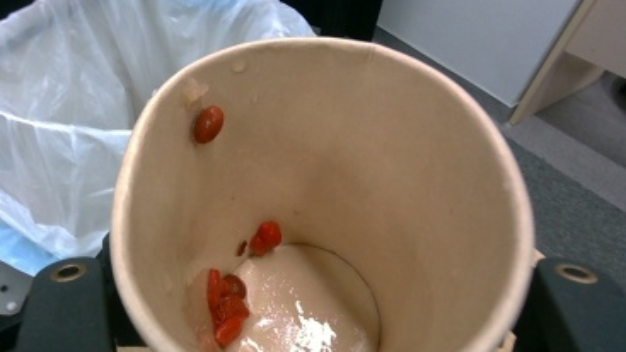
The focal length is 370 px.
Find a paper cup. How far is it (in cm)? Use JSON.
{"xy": [323, 207], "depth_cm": 15.7}
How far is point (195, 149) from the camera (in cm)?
10.0
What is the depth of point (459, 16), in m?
1.42
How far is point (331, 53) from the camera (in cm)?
9.8
